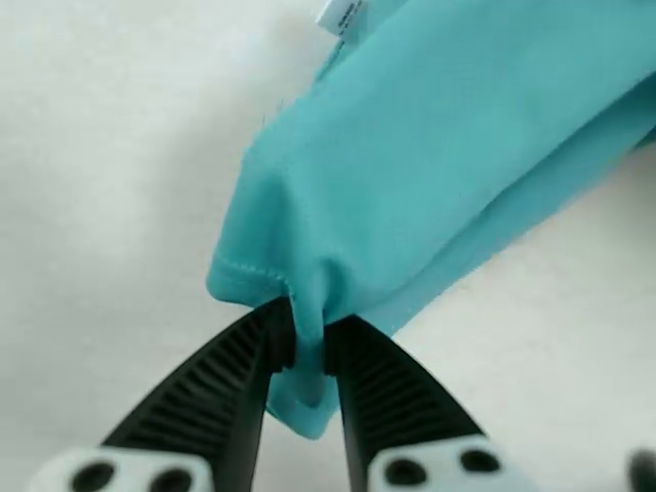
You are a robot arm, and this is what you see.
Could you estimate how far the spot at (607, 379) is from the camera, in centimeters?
Maybe 20.6 centimeters.
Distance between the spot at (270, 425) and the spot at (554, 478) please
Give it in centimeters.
Close to 14.1 centimeters.
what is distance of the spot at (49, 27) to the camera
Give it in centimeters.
The depth is 16.0 centimeters.
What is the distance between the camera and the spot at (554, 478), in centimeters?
Maybe 22.8 centimeters.
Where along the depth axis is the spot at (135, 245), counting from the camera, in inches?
Its depth is about 7.5 inches.
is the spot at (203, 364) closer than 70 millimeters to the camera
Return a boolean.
false
